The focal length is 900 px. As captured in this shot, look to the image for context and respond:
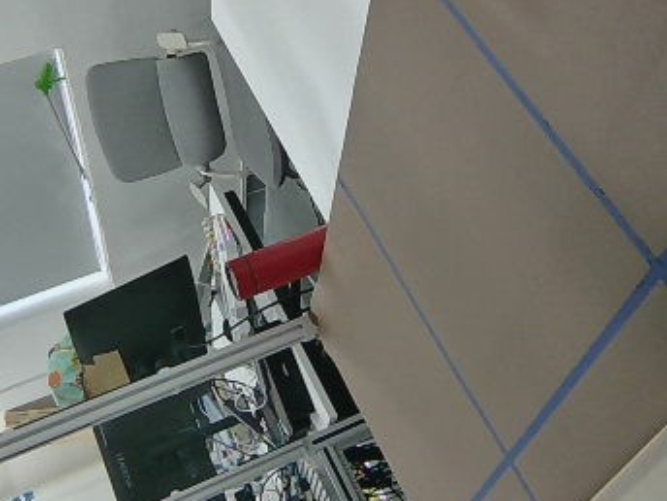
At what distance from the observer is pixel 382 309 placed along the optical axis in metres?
1.178

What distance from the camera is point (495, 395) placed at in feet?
3.159

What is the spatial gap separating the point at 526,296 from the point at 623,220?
0.184m

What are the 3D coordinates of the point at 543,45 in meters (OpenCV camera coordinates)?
(0.157, -0.153, 0.667)

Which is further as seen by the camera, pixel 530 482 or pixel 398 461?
pixel 398 461

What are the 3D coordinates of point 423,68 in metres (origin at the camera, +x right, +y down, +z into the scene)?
(0.086, -0.173, 0.848)

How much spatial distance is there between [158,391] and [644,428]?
832 millimetres

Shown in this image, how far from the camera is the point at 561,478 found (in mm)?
894

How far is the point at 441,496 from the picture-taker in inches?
48.29

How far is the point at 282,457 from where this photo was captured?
1998 millimetres

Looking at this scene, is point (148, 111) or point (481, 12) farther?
point (148, 111)

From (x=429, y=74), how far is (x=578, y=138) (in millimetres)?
211

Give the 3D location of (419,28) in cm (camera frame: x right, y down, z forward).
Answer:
(8.1, -20.7, 82.4)

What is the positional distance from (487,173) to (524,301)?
0.401 feet

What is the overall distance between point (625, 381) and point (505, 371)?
199 mm

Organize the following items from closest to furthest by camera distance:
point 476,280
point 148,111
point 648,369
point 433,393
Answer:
1. point 648,369
2. point 476,280
3. point 433,393
4. point 148,111

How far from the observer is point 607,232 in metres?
0.680

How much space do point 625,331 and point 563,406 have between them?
0.504 ft

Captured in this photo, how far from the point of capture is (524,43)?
686 millimetres

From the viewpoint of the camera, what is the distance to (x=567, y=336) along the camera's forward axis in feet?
2.581

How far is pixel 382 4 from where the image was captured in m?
0.874

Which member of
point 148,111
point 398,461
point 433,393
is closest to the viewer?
point 433,393

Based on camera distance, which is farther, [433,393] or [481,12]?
[433,393]
